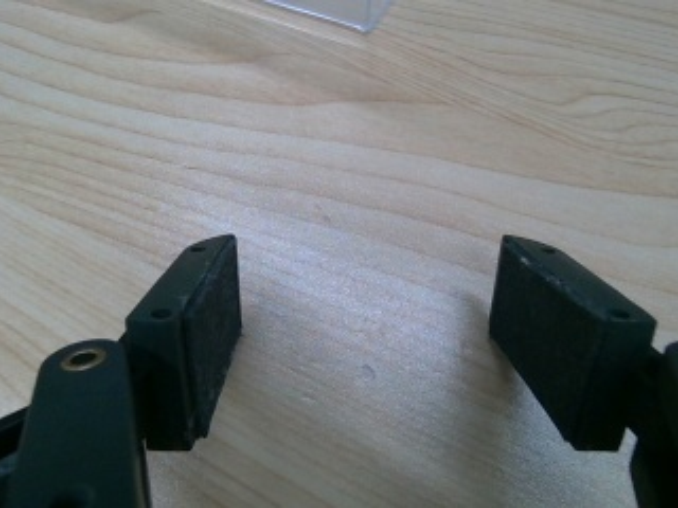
From the camera's viewpoint, the closer of point (365, 144) and point (433, 310) is point (433, 310).
Seen from the camera, point (342, 343) lies at a depth of 108 millimeters.
Between point (433, 310) and point (289, 81), the distance is 88 millimeters.
Measured in 3D, the distance from point (365, 144) to point (68, 166) is 87 millimeters.
The estimated distance from point (342, 343) to point (30, 87) is 131 millimeters.
